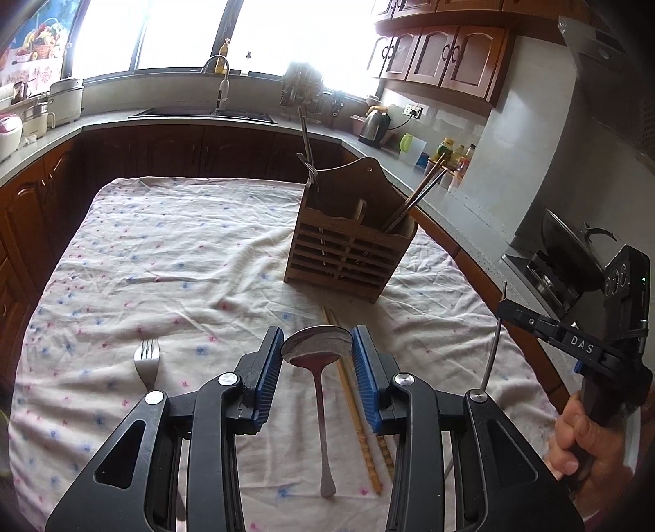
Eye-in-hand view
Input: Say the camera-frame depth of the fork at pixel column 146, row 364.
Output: Estimated at 7.6 inches.
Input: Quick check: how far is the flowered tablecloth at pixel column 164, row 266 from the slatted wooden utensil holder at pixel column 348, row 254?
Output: Approximately 9.9 inches.
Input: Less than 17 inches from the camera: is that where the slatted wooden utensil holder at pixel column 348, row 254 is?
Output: Yes
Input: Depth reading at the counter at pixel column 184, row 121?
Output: 36.2 inches or so.
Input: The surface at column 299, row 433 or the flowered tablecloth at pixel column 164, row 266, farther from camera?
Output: The flowered tablecloth at pixel column 164, row 266 lies farther out.
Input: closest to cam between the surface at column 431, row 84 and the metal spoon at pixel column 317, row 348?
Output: The metal spoon at pixel column 317, row 348 is closer.
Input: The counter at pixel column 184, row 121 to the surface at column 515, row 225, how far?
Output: Roughly 56.8 inches.
